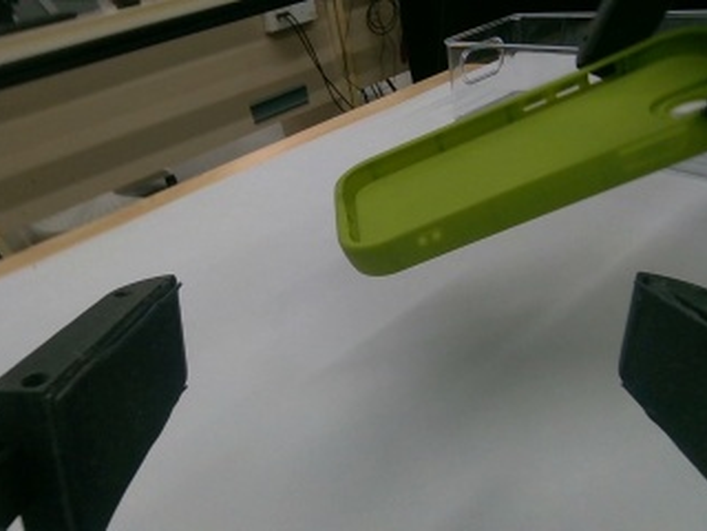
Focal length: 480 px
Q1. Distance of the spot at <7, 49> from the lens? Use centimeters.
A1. 109.9 cm

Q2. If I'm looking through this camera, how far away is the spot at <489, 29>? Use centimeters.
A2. 43.0 cm

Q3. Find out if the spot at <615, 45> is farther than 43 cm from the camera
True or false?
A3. False

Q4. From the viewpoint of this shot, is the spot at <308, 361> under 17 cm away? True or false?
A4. False

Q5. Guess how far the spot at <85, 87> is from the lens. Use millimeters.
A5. 1236 mm

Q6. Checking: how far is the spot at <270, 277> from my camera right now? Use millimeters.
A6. 299 mm

